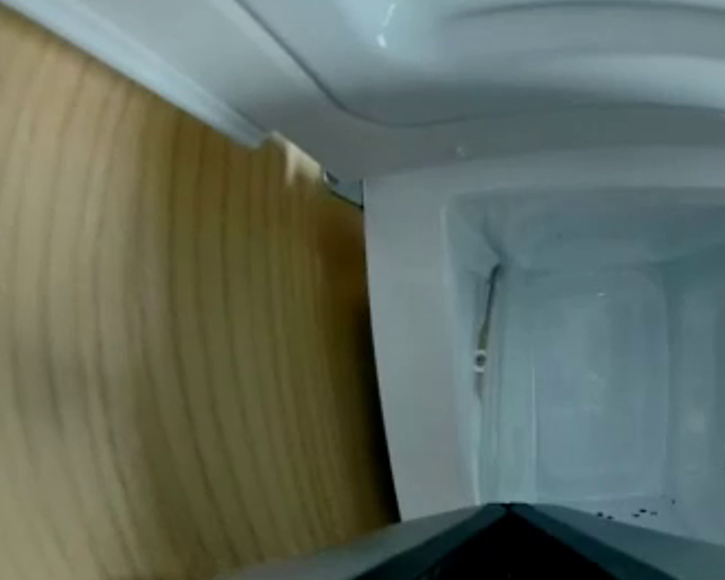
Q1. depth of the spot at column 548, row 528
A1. 6.3 centimetres

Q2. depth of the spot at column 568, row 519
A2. 6.5 centimetres

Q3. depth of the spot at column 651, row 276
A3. 24.7 centimetres

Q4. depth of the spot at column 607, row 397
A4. 27.2 centimetres

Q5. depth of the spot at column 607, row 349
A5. 27.4 centimetres

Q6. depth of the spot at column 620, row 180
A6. 7.3 centimetres

